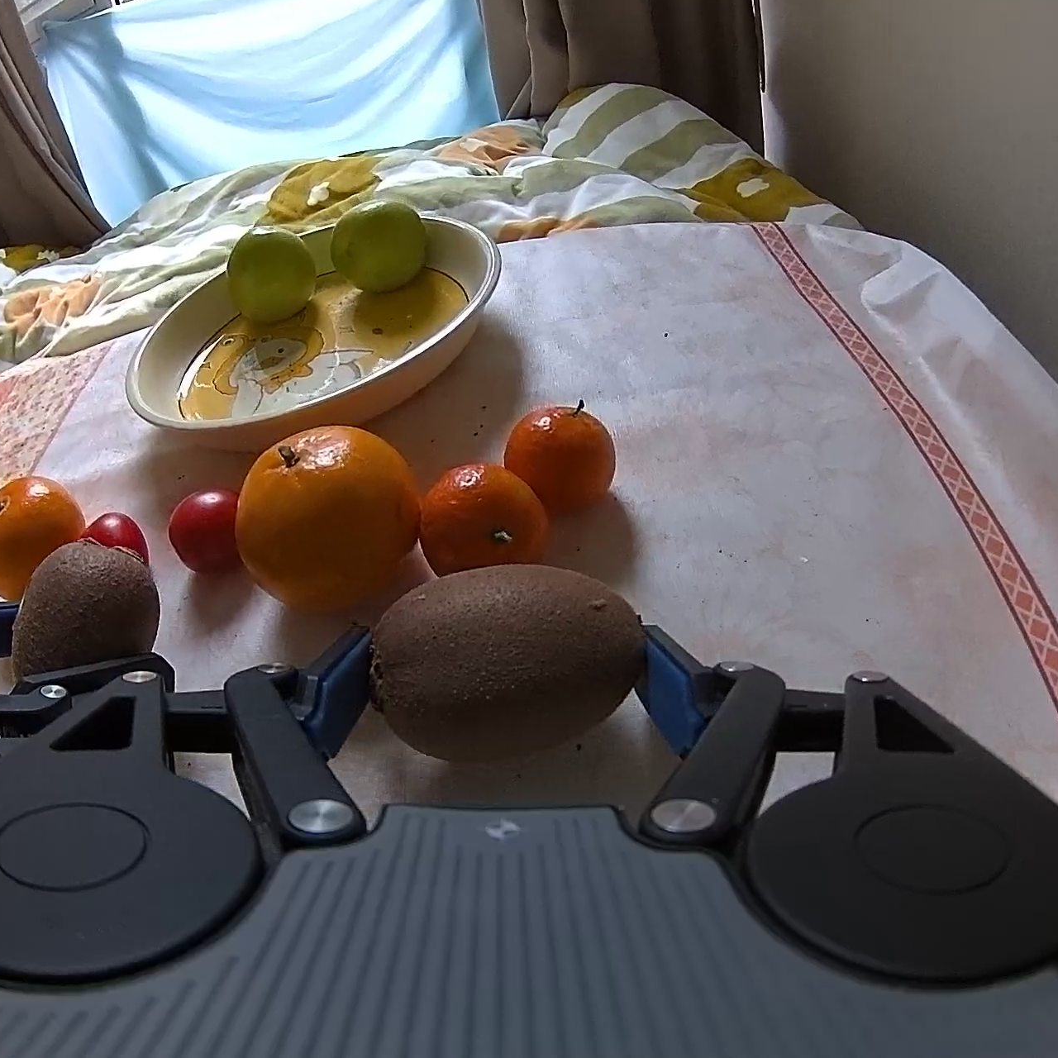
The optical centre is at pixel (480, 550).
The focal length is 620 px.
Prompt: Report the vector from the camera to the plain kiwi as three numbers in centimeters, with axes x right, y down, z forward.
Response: (0.2, 3.2, 11.7)

